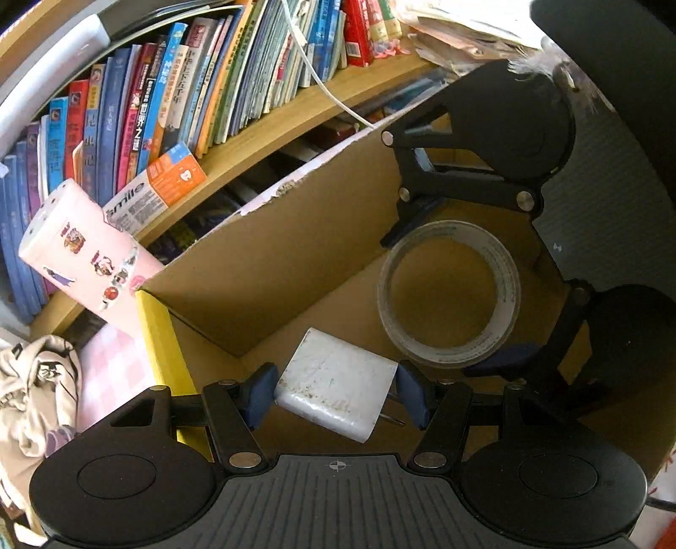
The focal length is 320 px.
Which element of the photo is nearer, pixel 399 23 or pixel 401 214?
pixel 401 214

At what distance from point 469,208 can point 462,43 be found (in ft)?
0.691

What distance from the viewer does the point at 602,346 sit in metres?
0.084

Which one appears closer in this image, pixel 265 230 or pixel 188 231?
pixel 265 230

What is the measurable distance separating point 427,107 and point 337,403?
12.9 cm

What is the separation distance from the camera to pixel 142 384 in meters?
0.258

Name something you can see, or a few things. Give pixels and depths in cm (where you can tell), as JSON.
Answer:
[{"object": "open cardboard box", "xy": [271, 262], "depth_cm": 19.0}, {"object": "tape roll", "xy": [450, 296], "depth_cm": 22.7}, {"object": "pink sticker-covered canister", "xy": [85, 258], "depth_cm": 19.2}, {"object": "white plug charger", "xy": [334, 391], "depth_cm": 13.7}, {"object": "white cable", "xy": [330, 93]}, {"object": "bookshelf", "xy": [271, 123], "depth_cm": 35.1}]

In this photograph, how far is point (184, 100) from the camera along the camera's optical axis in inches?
11.38

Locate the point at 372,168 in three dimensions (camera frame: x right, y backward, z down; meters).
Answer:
(0.020, -0.183, -0.076)

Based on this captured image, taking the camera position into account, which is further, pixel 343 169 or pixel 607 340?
pixel 343 169

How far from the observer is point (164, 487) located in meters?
0.046

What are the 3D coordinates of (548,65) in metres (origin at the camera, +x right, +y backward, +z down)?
(0.060, -0.058, -0.065)

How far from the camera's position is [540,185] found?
8.4 cm

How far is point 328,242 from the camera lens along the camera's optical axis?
0.209 meters

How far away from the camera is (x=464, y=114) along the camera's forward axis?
0.300ft

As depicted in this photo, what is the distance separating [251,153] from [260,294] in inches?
8.09

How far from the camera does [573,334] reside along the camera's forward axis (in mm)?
95

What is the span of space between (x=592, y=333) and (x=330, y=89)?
0.415 m
